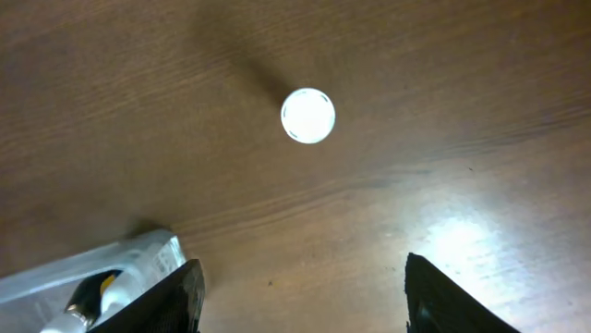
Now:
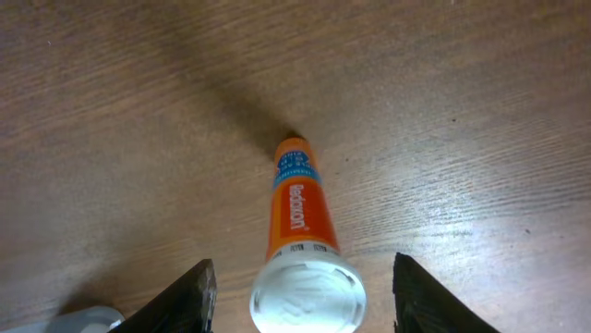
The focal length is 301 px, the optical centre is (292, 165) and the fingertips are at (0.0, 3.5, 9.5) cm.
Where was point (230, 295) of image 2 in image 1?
[255, 223]
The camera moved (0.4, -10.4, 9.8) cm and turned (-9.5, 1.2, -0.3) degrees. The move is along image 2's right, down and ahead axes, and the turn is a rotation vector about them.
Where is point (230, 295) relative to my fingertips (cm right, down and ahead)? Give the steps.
In image 1: (255, 223)
Lens distortion: small
Without the rotation = (255, 223) rotated by (9.5, -1.2, 0.3) degrees = (249, 172)
Shift in y = 172 - 295 = -123 px
Pixels from centre = 172 - 165 = 7 px
Depth = (focal length × move down - pixels from centre × move ahead) / shift = (301 × (-10.4) - 7 × 9.8) / (-123) = (-3130.4 - 68.6) / (-123) = -3199 / (-123) = 26.0 cm
Right of the camera = (x - centre x) × depth / focal length = (230 - 292) × 26.0 / 301 = -5.4 cm
Down from the camera = (y - centre y) × depth / focal length = (295 - 165) × 26.0 / 301 = 11.2 cm
Offset = (right, down, depth) - fingertips = (-5.4, 11.2, 26.0) - (0.0, 3.5, 9.5) = (-5.4, 7.7, 16.5) cm
Is that point where the fingertips would close? no
